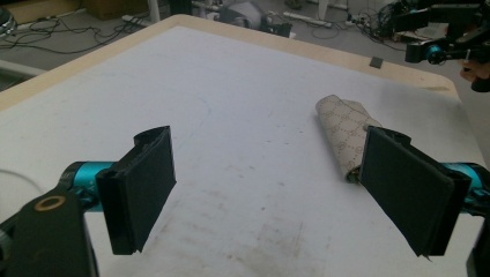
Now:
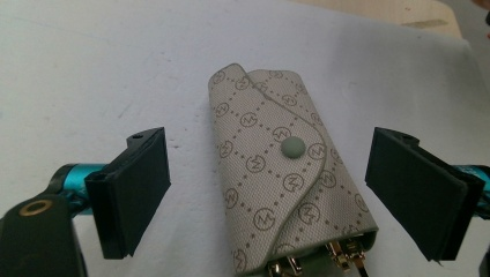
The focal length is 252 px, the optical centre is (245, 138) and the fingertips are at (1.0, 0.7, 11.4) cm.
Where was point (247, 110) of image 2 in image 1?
[344, 113]
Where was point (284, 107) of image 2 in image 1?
[362, 113]
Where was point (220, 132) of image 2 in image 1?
[330, 122]
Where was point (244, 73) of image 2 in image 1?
[339, 99]
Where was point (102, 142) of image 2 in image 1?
[263, 125]
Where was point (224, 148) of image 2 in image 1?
[334, 128]
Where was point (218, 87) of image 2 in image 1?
[325, 104]
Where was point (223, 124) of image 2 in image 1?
[331, 119]
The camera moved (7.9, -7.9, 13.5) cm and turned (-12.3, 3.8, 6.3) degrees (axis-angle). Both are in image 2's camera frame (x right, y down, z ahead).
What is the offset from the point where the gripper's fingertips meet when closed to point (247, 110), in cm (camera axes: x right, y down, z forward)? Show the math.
Same point in image 1: (344, 113)
Lens distortion: small
Corrected for the turn = (344, 113) rotated by (12.3, -3.8, -6.3) degrees = (323, 47)
Disparity in x = 323 - 247 = 76 px
Pixels from centre = 323 - 245 = 78 px
Depth = (focal length * move right - pixels from centre * move ahead) / disparity = (252 * 7.9 - 78 * 13.5) / 76 = (1990.8 - 1053) / 76 = 937.8 / 76 = 12.3 cm
Right of the camera = (x - centre x) * depth / focal length = (247 - 245) * 12.3 / 252 = 0.1 cm
Down from the camera = (y - centre y) * depth / focal length = (110 - 138) * 12.3 / 252 = -1.4 cm
From the fingertips = (right, down, depth) - fingertips = (0.1, -1.4, 12.3) - (1.0, 0.7, 11.4) = (-0.9, -2.1, 0.9) cm
If I closed now, would that point be between the fingertips? no
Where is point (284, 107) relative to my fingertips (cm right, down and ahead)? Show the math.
Same point in image 1: (362, 113)
Lens distortion: small
Corrected for the turn = (362, 113) rotated by (12.3, -3.8, -6.3) degrees = (341, 46)
Disparity in y = 46 - 107 = -61 px
Pixels from centre = 46 - 138 = -92 px
Depth = (focal length * move down - pixels from centre * move ahead) / disparity = (252 * (-7.9) - (-92) * 13.5) / (-61) = (-1990.8 - (-1242)) / (-61) = -748.8 / (-61) = 12.3 cm
Right of the camera = (x - centre x) * depth / focal length = (284 - 245) * 12.3 / 252 = 1.9 cm
Down from the camera = (y - centre y) * depth / focal length = (107 - 138) * 12.3 / 252 = -1.5 cm
From the fingertips = (right, down, depth) - fingertips = (1.9, -1.5, 12.3) - (1.0, 0.7, 11.4) = (0.9, -2.2, 0.9) cm
If I closed now, would that point be between the fingertips? no
